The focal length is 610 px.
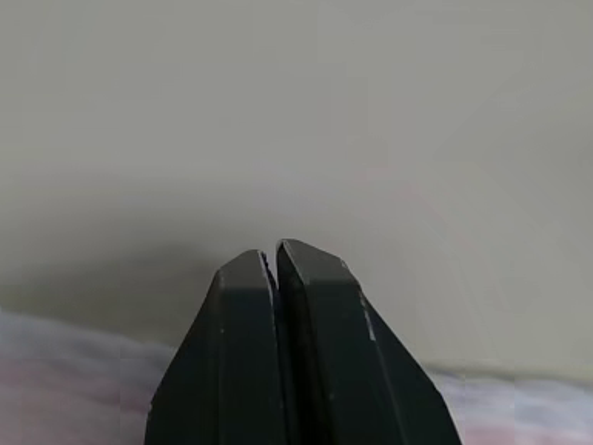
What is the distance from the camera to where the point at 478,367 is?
0.334ft

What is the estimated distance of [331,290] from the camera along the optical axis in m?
0.074

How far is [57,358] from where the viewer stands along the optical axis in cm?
9.4

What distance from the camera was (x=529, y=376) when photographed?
0.334ft

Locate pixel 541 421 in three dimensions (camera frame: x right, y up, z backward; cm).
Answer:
(3.8, -3.1, -9.9)

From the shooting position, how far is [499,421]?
0.099 meters

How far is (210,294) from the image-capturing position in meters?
0.077

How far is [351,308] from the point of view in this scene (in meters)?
0.072

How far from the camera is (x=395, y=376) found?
67 mm

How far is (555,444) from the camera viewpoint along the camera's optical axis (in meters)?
0.098

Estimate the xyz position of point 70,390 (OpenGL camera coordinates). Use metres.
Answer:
(-0.035, -0.026, -0.091)
